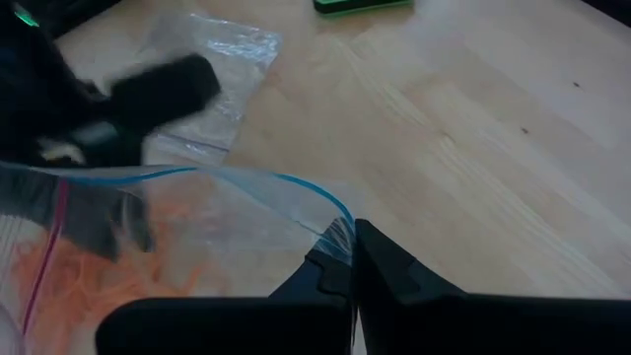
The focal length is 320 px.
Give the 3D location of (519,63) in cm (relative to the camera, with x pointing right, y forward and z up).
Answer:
(19.7, 30.6, 11.2)

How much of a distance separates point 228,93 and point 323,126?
10.9 cm

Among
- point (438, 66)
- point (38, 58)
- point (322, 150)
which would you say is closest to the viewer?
point (38, 58)

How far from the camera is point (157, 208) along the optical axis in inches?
11.12

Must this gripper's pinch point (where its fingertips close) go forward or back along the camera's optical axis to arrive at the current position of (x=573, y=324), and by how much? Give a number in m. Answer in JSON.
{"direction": "back", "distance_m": 0.076}

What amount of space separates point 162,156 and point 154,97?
173 millimetres

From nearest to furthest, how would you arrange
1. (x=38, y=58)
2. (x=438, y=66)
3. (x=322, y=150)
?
(x=38, y=58), (x=322, y=150), (x=438, y=66)

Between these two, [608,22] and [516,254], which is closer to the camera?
[516,254]

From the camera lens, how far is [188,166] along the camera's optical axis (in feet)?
0.980

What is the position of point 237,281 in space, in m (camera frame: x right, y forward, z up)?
(-0.064, 0.255, -0.082)

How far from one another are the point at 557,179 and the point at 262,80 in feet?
0.928

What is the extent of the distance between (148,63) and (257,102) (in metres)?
0.144

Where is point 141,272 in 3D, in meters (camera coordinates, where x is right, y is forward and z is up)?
(-0.147, 0.265, -0.078)

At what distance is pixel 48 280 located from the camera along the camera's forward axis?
0.890 feet

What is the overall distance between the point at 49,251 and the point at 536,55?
49.1 cm

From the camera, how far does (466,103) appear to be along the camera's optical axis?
0.968ft

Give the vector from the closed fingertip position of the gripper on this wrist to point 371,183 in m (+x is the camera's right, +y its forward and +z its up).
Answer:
(0.036, 0.165, 0.014)

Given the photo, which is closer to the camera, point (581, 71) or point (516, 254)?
point (516, 254)

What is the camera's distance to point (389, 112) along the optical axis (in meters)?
0.299

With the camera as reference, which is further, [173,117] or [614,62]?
[614,62]

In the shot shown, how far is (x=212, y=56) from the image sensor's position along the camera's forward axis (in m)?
0.348

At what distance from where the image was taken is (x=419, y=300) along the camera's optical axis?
0.176 ft

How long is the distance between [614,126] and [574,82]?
0.172 feet

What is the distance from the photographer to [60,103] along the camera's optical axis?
155mm

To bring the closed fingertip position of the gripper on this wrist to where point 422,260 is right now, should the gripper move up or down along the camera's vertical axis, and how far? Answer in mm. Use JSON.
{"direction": "down", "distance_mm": 45}

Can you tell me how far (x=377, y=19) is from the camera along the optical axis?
34.6cm

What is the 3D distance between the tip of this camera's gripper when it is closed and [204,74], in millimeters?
119
